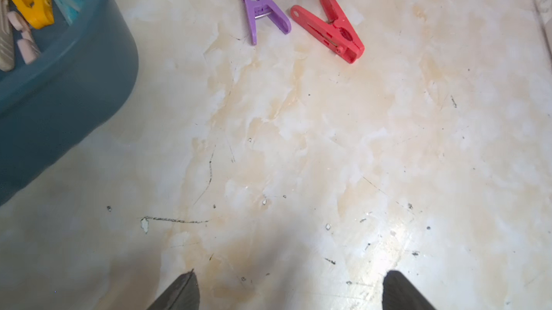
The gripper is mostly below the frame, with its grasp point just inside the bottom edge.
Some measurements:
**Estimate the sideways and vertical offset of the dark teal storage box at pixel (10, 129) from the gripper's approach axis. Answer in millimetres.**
105 mm to the left and 48 mm up.

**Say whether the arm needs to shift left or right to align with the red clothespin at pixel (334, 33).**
Right.

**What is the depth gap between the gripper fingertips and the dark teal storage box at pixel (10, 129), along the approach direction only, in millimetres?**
Approximately 28 mm.

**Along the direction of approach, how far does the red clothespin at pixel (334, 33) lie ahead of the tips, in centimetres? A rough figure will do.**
Approximately 13 cm.

